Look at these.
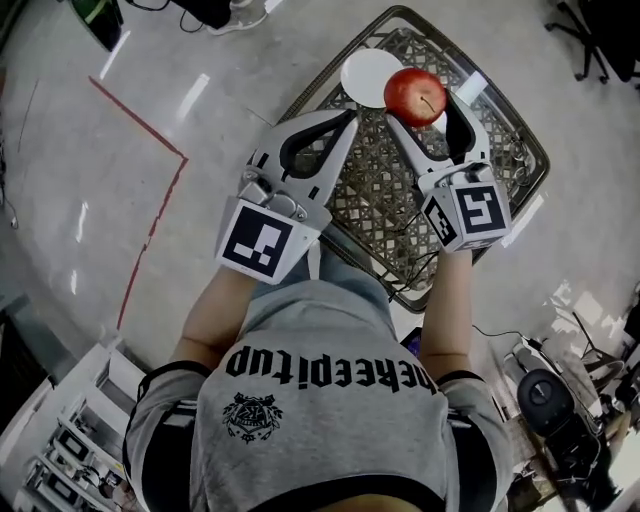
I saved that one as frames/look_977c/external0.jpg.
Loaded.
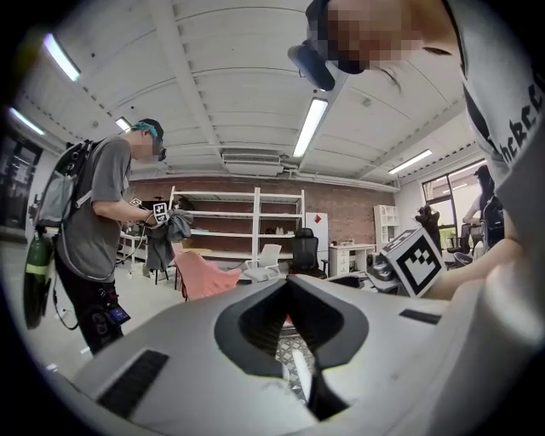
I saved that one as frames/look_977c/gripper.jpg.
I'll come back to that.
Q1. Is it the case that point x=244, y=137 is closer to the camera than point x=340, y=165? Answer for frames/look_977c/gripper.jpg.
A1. Yes

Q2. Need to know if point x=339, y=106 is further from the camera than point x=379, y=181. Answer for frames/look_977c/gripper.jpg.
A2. No

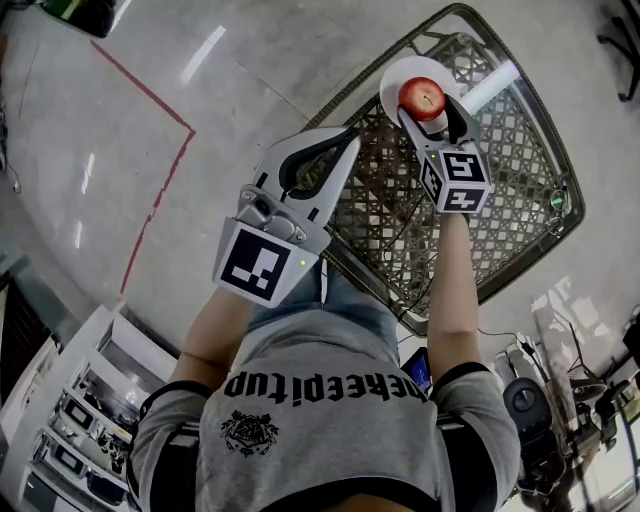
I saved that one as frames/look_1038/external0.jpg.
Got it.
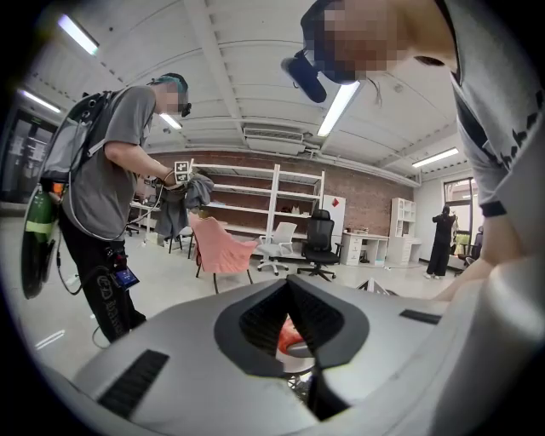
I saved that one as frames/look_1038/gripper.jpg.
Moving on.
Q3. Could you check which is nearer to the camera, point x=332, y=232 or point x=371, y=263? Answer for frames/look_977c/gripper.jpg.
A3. Point x=371, y=263

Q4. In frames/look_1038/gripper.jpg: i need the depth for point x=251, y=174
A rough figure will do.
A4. 9 ft

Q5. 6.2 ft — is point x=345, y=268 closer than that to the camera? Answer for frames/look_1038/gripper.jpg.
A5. No

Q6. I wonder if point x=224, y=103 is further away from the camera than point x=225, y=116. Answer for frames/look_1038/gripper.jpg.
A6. No

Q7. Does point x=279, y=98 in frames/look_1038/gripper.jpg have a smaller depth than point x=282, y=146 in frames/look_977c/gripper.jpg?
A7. Yes

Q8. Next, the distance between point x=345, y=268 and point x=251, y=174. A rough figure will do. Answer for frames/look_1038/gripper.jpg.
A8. 10 ft

